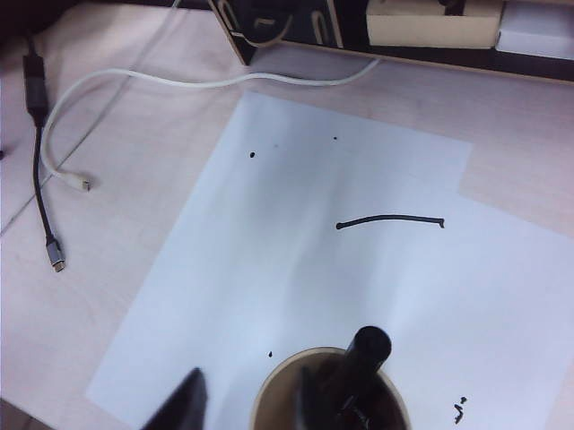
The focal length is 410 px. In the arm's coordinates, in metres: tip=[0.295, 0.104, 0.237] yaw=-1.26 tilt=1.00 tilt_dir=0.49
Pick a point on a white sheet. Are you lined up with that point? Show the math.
White sheet: at (254, 277)
Where the gripper would land if it went straight down: (334, 387)
Offset right in the image ~ -0.080 m
Offset up in the image ~ 0.082 m
Image right, in the arm's axes = (cos(yaw), sin(yaw)) = (cos(-1.26), sin(-1.26)) = (0.306, -0.952)
Image up, in the arm's axes = (-sin(yaw), cos(yaw)) = (0.952, 0.306)
Move = offset right * image right + offset up * image up = -0.080 * (0.306, -0.952) + 0.082 * (0.952, 0.306) = (0.054, 0.101) m
Target = tip + move = (0.295, 0.104) + (0.054, 0.101) = (0.349, 0.205) m
Length of the move = sqrt(0.054**2 + 0.101**2) = 0.115 m
Lined up (within 0.02 m)? 0.115 >= 0.02, so no
